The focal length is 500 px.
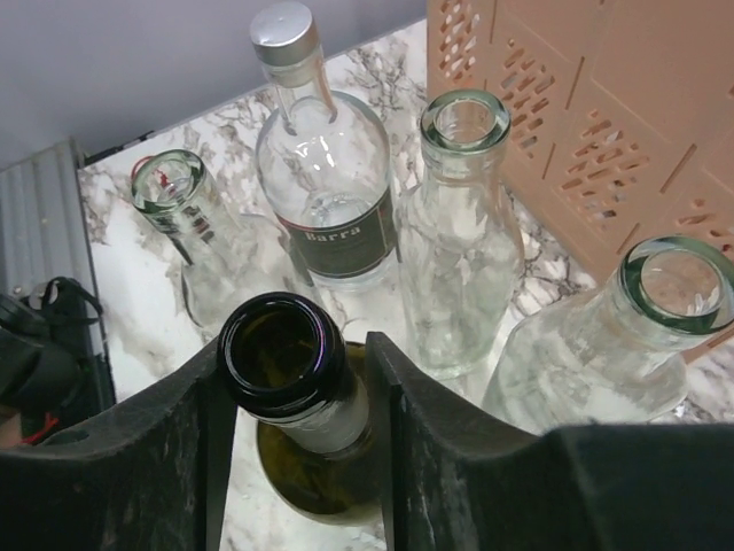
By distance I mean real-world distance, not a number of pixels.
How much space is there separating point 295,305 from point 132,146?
528 mm

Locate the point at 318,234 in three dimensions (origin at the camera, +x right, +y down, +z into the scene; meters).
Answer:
(-0.034, -0.028, 0.338)

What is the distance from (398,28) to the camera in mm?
605

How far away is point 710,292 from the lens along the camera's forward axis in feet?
0.45

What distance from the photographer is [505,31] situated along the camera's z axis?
1.137 feet

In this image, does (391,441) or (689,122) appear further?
(689,122)

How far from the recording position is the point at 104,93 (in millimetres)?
522

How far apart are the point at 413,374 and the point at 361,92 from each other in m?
0.47

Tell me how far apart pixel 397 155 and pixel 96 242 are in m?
0.32

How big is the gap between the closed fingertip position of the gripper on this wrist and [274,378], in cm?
2.3

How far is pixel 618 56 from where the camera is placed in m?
0.28

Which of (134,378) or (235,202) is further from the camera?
(235,202)

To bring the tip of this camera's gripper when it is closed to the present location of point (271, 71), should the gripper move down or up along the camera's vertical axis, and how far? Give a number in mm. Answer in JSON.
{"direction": "up", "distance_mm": 124}

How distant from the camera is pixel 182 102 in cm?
57.2

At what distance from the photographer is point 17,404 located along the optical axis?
354 millimetres

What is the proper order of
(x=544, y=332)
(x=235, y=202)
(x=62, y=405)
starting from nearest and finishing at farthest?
(x=544, y=332) → (x=62, y=405) → (x=235, y=202)

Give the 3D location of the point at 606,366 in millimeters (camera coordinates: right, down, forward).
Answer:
(78, 30, 170)

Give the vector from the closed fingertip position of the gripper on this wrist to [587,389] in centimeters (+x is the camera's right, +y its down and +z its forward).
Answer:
(9.6, 2.1, 3.5)

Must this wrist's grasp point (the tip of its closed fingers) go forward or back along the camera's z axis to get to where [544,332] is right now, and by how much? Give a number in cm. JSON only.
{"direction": "forward", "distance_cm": 4.8}

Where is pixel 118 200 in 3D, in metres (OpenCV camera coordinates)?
(-0.264, -0.080, 0.507)

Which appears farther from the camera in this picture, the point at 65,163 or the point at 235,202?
the point at 65,163

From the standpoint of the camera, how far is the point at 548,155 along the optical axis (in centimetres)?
37.9

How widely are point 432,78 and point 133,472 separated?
47.3 cm

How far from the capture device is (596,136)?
322 mm

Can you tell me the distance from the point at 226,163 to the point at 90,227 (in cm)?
15.8

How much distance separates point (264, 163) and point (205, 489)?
24.4 centimetres

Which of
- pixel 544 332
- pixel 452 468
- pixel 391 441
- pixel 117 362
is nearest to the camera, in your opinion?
pixel 452 468
